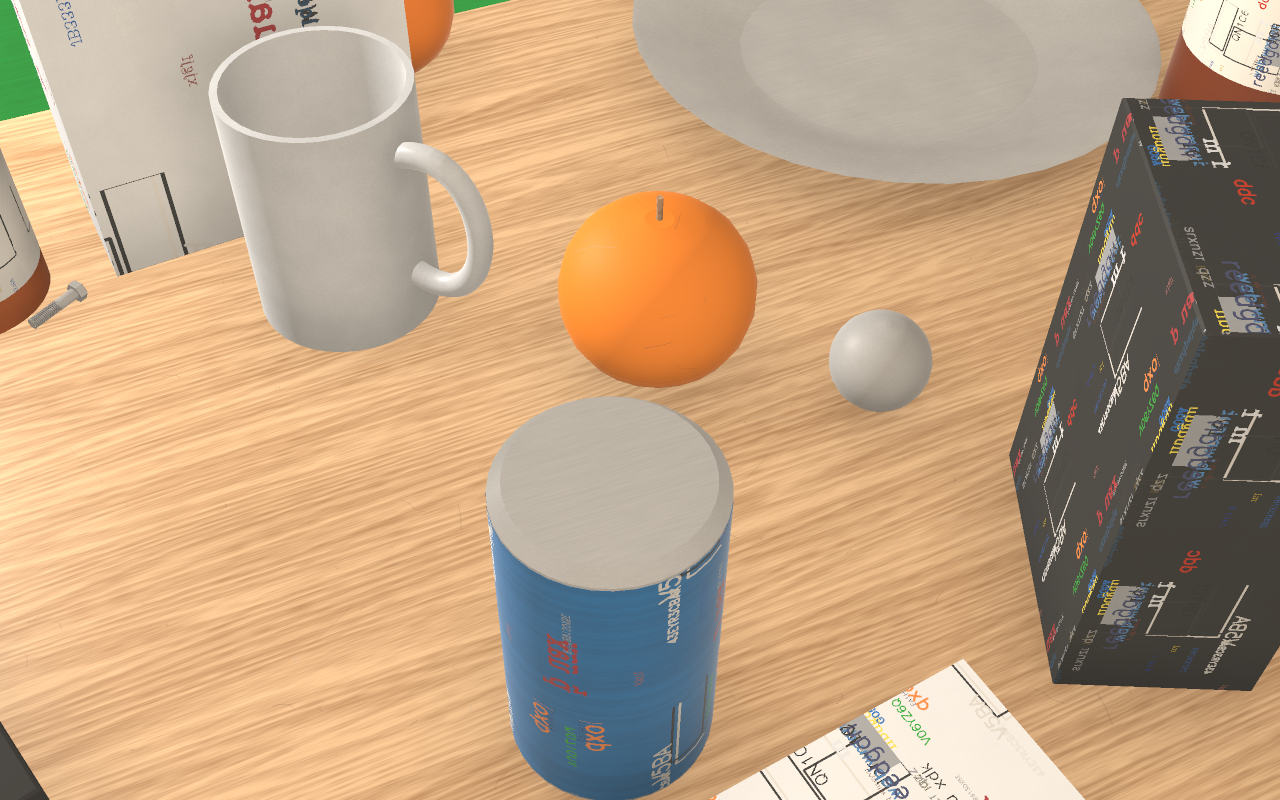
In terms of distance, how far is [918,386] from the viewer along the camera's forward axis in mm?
529

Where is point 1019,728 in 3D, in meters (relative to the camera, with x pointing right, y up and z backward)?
(0.117, -0.101, -0.427)

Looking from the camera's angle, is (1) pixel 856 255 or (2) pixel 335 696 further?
(1) pixel 856 255

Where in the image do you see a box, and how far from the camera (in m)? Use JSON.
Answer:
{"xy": [1163, 410], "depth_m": 0.371}

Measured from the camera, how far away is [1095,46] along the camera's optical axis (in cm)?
70.5

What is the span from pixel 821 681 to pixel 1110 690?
0.317 feet

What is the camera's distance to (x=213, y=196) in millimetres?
595

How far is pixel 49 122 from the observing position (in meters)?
0.673

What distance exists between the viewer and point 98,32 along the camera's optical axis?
522 millimetres

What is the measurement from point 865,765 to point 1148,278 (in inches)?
6.48

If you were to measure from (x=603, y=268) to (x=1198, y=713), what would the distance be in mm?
255

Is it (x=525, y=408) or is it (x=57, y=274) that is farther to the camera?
(x=57, y=274)

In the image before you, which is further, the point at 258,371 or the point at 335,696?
the point at 258,371

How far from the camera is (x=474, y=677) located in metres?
0.465

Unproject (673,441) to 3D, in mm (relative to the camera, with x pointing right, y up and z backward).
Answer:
(9, -11, -376)

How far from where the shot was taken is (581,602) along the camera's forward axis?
35.3 centimetres

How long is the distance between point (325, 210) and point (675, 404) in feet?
0.504

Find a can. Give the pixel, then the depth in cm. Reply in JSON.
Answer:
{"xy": [610, 591], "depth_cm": 34.8}

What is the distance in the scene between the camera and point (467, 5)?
1.025 m
